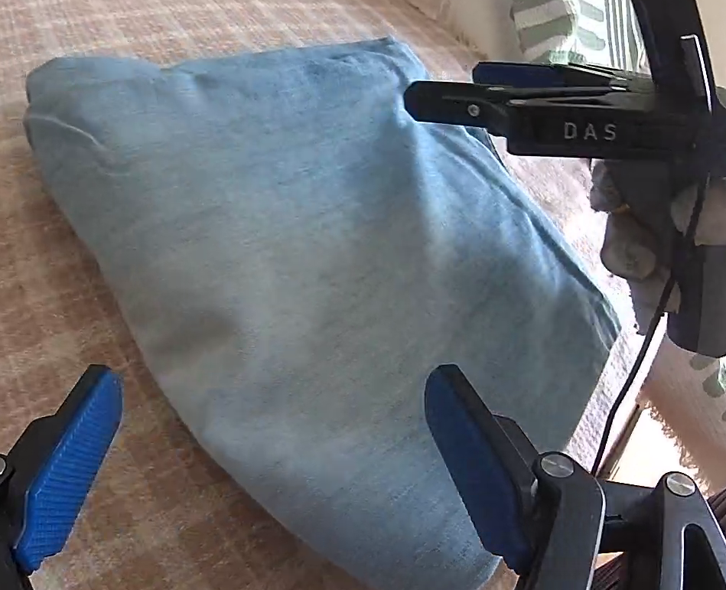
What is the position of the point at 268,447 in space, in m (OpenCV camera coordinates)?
(-0.031, 0.054, 0.156)

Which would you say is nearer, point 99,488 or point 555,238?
point 99,488

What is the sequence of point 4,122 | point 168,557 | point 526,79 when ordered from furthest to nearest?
point 526,79 → point 4,122 → point 168,557

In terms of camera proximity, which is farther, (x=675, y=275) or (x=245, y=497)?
(x=675, y=275)

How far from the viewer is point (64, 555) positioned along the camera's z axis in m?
0.120

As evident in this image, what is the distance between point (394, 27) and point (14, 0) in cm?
37.4

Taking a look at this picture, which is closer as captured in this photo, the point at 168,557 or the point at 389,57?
the point at 168,557

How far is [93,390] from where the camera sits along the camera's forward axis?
0.291 ft

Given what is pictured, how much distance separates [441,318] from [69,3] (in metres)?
0.347

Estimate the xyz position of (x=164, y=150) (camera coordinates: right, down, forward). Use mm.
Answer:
(-80, -58, 172)

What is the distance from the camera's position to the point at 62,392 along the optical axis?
14.7 cm

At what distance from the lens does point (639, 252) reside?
0.626ft

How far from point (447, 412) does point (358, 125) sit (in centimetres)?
18.4

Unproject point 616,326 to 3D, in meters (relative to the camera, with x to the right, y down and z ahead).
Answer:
(0.153, 0.022, 0.252)

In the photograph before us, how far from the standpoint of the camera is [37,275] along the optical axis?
16.2cm

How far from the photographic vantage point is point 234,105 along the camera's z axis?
0.204 metres

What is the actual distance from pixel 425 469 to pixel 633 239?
135 millimetres

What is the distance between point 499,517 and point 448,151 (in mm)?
232

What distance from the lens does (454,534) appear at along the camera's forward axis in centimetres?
15.6

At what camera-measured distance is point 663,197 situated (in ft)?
0.553

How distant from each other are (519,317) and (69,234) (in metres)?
0.218

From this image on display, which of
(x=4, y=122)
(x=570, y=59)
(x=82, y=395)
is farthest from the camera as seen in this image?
(x=570, y=59)

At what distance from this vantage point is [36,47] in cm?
22.0
